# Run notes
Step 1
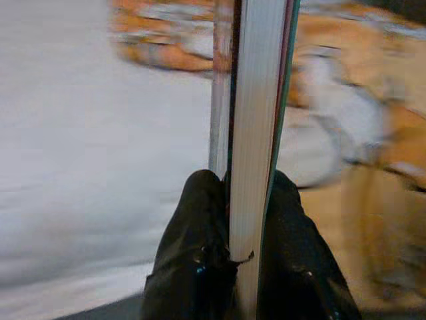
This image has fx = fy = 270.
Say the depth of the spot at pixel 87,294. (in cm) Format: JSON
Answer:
{"result_cm": 29.9}
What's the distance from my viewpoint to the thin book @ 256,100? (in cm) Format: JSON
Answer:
{"result_cm": 5.9}
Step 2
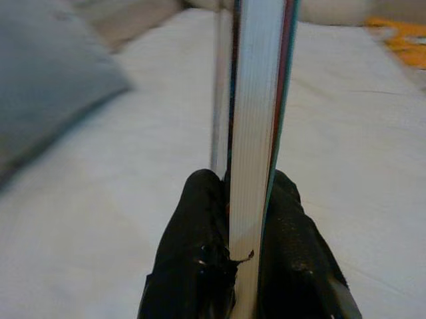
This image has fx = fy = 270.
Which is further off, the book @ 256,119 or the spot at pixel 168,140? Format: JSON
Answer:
{"result": "spot at pixel 168,140"}
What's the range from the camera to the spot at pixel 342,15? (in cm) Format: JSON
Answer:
{"result_cm": 91.4}
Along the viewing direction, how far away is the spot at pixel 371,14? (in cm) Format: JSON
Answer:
{"result_cm": 91.0}
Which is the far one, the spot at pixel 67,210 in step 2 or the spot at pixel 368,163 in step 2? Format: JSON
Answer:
{"result": "spot at pixel 368,163 in step 2"}
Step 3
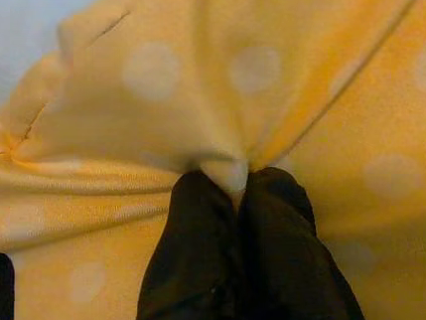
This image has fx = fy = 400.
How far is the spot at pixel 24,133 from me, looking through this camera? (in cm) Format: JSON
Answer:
{"result_cm": 10.5}
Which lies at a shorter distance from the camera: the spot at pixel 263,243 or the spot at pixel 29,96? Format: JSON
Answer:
{"result": "spot at pixel 263,243"}
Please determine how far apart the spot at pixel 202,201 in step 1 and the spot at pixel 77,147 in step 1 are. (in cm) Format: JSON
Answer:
{"result_cm": 35.2}
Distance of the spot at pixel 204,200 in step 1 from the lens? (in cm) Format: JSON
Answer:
{"result_cm": 6.9}
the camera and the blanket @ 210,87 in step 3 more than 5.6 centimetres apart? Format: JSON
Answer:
{"result": true}
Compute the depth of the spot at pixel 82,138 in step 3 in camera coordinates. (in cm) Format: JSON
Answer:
{"result_cm": 9.6}
